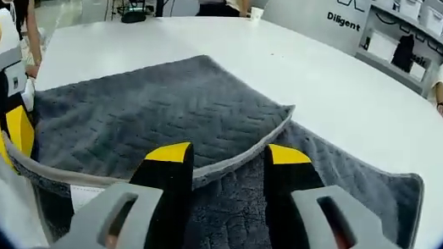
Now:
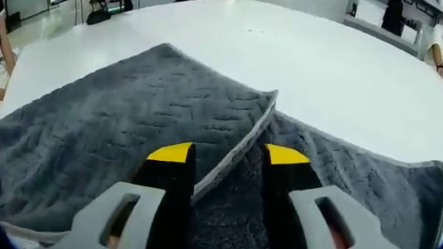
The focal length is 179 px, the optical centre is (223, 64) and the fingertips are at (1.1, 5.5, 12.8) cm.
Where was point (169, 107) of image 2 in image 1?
[214, 104]
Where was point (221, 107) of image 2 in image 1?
[252, 110]
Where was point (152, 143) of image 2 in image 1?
[203, 128]
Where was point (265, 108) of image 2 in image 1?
[284, 117]
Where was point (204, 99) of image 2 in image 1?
[240, 103]
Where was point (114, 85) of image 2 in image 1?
[165, 81]
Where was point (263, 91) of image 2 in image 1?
[282, 105]
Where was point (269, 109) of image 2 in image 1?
[288, 118]
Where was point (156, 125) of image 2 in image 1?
[205, 116]
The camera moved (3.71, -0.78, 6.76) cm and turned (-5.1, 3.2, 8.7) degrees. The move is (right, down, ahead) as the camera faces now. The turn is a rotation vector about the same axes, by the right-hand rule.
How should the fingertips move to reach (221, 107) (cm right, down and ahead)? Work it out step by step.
Match in image 1: (252, 110)
Lens distortion: small
With the camera's turn undone = (252, 110) rotated by (5.1, -3.2, -8.7) degrees = (247, 89)
Disparity in x = 247 − 221 = 26 px
Pixels from centre = 247 − 223 = 24 px
Depth = (focal length × move right − pixels from centre × move ahead) / disparity = (179 × 3.71 − 24 × 6.76) / 26 = (664.09 − 162.24) / 26 = 501.85 / 26 = 19.3 cm
Right of the camera = (x − centre x) × depth / focal length = (221 − 223) × 19.3 / 179 = -0.2 cm
Down from the camera = (y − centre y) × depth / focal length = (107 − 64) × 19.3 / 179 = 4.6 cm
From the fingertips = (right, down, depth) − fingertips = (-0.2, 4.6, 19.3) − (1.1, 5.5, 12.8) = (-1.3, -0.9, 6.5) cm
If I closed now, would that point be between the fingertips? no
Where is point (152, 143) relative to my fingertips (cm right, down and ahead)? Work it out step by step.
Match in image 1: (203, 128)
Lens distortion: too large to triangulate
Estimated depth ≈ 13.4 cm
Right of the camera ≈ -6.2 cm
Down from the camera ≈ 6.8 cm
From the fingertips = (right, down, depth) − fingertips = (-6.2, 6.8, 13.4) − (1.1, 5.5, 12.8) = (-7.3, 1.3, 0.6) cm
If I closed now, would that point be between the fingertips? no
